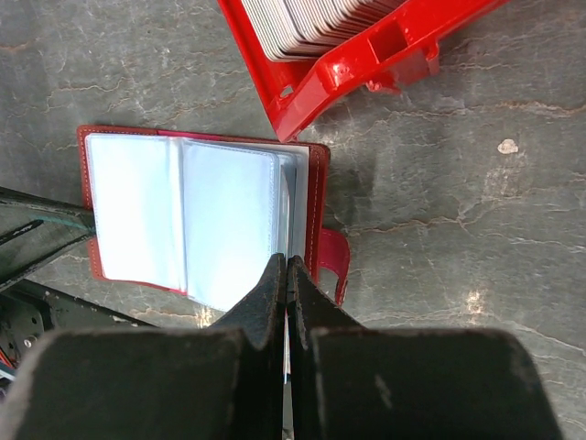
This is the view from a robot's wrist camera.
**Question:** Quick one: the spot at (126, 313) nearer the lens than the spot at (536, 64)? Return JSON.
**Answer:** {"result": false}

**Question:** Does the spot at (201, 88) or the spot at (33, 154) sit farther from the camera? Return JSON.
**Answer:** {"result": "spot at (33, 154)"}

**Question:** Which is closer: the spot at (436, 286), the spot at (83, 107)? Return JSON.
**Answer:** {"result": "spot at (436, 286)"}

**Question:** how far away is the spot at (251, 252) from the camera in this shot
Answer in m. Return JSON.
**Answer:** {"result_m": 0.191}

**Question:** What's the distance between the spot at (436, 286) and the spot at (251, 252)? Answer in m. Return JSON.
**Answer:** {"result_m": 0.094}

**Question:** Based on this photo, what's the distance between the spot at (536, 64) and the spot at (33, 154)? Answer in m. Return JSON.
**Answer:** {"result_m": 0.306}

**Question:** Please compute the straight-line distance between the spot at (126, 313) and the spot at (83, 107). Answer in m. Return JSON.
**Answer:** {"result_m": 0.147}

